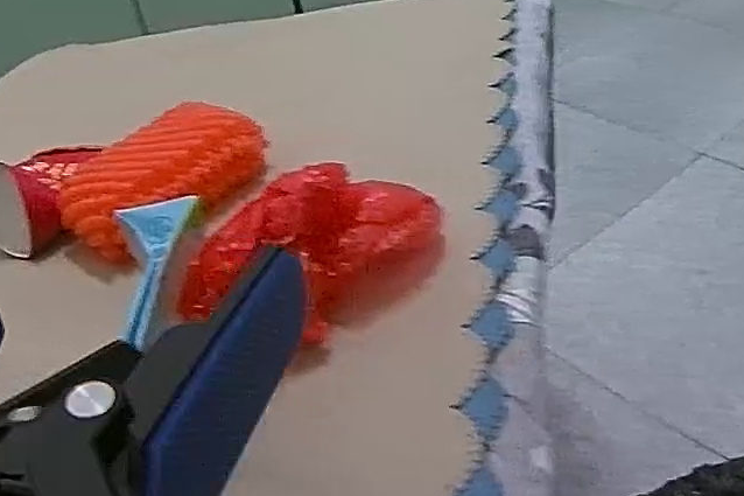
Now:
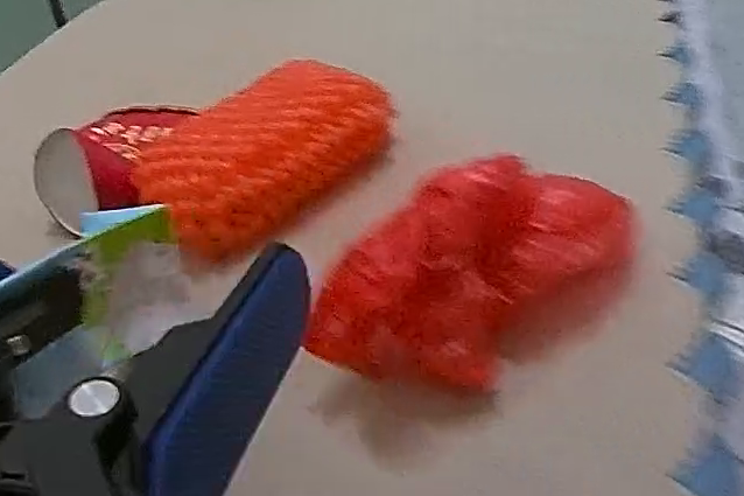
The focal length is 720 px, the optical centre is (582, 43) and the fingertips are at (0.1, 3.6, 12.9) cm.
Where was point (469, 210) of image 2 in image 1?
[300, 204]
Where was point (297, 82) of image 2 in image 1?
[187, 119]
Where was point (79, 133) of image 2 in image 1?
[14, 169]
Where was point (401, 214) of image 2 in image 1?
[247, 207]
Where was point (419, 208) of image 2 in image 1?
[260, 202]
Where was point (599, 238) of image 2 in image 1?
[408, 228]
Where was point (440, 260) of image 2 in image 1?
[275, 241]
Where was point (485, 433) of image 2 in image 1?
[311, 379]
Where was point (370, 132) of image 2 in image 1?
[244, 158]
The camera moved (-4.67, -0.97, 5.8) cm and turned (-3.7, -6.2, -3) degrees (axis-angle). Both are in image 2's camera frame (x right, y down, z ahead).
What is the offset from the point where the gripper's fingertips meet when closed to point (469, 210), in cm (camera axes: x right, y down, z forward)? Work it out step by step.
Same point in image 1: (300, 204)
Lens distortion: too large to triangulate
Estimated depth ~ 19.4 cm
Right of the camera = (x - centre x) * depth / focal length = (469 - 582) * 19.4 / 720 = -3.0 cm
Down from the camera = (y - centre y) * depth / focal length = (210 - 43) * 19.4 / 720 = 4.5 cm
Offset = (right, down, depth) - fingertips = (-3.0, 4.5, 19.4) - (0.1, 3.6, 12.9) = (-3.1, 0.9, 6.5) cm
Would the fingertips close on that exact spot? no
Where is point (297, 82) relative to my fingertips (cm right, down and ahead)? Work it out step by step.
Same point in image 1: (187, 119)
Lens distortion: too large to triangulate
Estimated depth ~ 29.6 cm
Right of the camera ~ -12.4 cm
Down from the camera ~ 1.7 cm
Offset = (right, down, depth) - fingertips = (-12.4, 1.7, 29.6) - (0.1, 3.6, 12.9) = (-12.5, -1.9, 16.7) cm
Would the fingertips close on that exact spot? no
